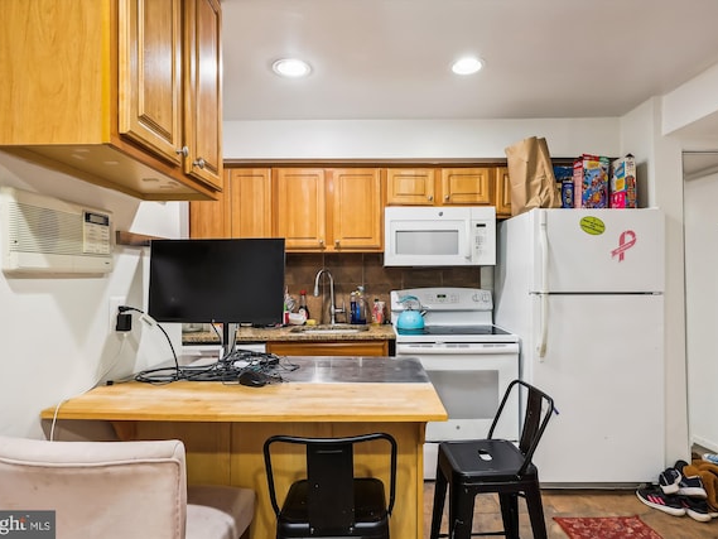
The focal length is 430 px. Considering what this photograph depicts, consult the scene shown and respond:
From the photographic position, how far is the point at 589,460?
2.49 metres

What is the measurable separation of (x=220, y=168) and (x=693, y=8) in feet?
6.72

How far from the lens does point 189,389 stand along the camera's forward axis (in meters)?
1.44

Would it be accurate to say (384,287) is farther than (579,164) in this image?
Yes

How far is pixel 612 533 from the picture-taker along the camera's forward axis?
83.1 inches

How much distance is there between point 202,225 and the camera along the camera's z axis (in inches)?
125

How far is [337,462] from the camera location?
3.78 feet

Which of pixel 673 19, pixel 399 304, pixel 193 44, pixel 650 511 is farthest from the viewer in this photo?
pixel 399 304

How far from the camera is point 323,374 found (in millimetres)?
1649

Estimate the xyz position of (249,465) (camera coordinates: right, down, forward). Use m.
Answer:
(-0.38, 0.68, 1.51)

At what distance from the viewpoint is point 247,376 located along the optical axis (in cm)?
147

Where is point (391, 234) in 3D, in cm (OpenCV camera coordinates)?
(23, -25, 305)

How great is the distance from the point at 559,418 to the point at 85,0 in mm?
2771

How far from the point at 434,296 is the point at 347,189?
3.46 ft

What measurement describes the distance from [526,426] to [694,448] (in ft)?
5.80

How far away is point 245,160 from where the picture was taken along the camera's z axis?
316 centimetres

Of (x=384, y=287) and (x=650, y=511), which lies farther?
(x=384, y=287)

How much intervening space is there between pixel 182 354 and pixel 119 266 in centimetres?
69

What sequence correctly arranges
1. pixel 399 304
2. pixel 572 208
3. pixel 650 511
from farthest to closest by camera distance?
pixel 399 304 > pixel 572 208 > pixel 650 511

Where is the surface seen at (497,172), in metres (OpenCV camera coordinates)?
(1.01, -0.71, 3.11)

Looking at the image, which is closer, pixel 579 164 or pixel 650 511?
pixel 650 511

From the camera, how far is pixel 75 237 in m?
1.40

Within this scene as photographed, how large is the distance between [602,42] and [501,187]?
1189 mm
